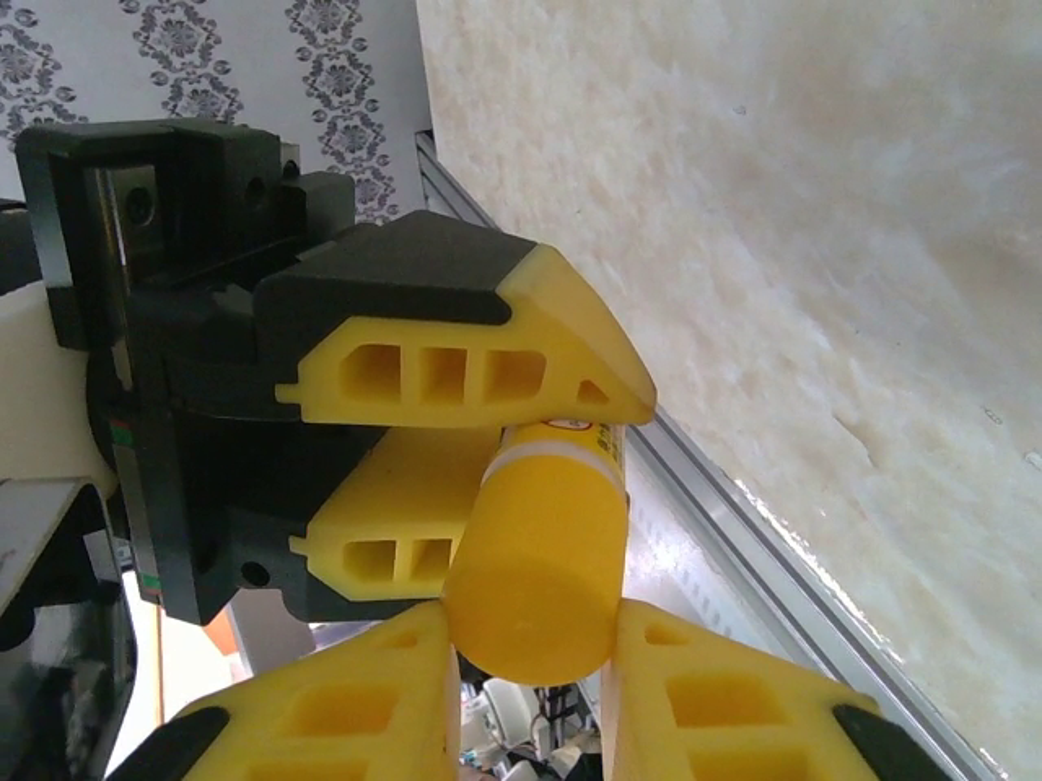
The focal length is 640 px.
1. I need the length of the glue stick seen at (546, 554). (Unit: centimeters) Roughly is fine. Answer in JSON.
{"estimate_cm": 4}
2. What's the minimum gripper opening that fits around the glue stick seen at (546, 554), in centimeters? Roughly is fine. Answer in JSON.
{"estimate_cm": 2}
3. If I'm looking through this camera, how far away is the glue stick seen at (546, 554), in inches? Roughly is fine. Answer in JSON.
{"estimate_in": 3}
